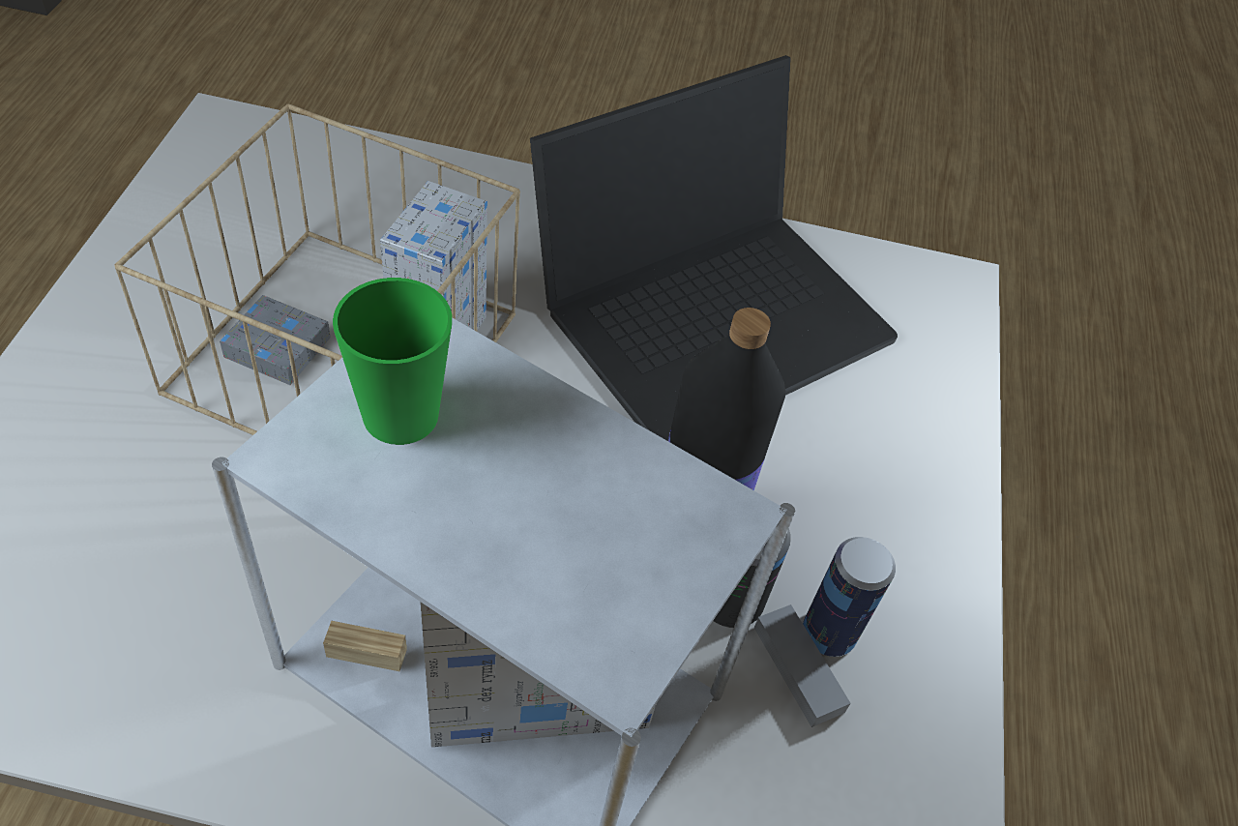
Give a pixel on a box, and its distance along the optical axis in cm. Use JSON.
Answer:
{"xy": [274, 345], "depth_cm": 120.0}

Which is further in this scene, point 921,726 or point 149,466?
point 149,466

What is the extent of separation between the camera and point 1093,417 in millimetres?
2511

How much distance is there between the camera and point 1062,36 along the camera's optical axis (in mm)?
3474

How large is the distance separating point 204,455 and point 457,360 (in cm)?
42.0

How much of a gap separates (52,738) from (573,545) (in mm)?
514

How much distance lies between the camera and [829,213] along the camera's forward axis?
9.352ft

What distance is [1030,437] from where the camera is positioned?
8.056 ft

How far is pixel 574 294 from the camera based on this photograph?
4.267ft

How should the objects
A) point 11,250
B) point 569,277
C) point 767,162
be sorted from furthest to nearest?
point 11,250 > point 767,162 > point 569,277

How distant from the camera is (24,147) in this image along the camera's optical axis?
2.708 meters

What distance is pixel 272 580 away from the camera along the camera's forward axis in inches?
41.70

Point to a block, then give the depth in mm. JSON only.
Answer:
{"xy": [802, 665], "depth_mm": 1036}

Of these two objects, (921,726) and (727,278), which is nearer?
(921,726)

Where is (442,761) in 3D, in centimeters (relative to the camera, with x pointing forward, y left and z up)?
(96.2, 14.9, -29.5)

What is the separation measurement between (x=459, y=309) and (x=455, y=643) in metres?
0.465

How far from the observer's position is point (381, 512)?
0.761 metres

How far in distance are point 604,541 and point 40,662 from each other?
558 mm

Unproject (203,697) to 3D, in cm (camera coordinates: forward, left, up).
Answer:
(98.3, 35.9, -24.6)
